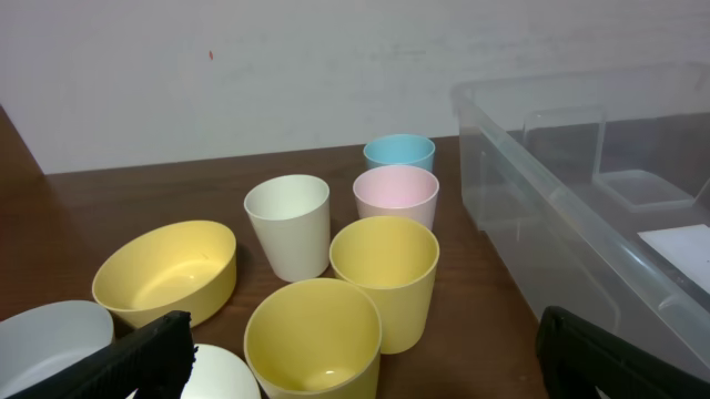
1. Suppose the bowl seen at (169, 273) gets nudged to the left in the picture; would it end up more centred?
No.
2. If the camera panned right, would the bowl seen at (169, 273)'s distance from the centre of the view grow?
Yes.
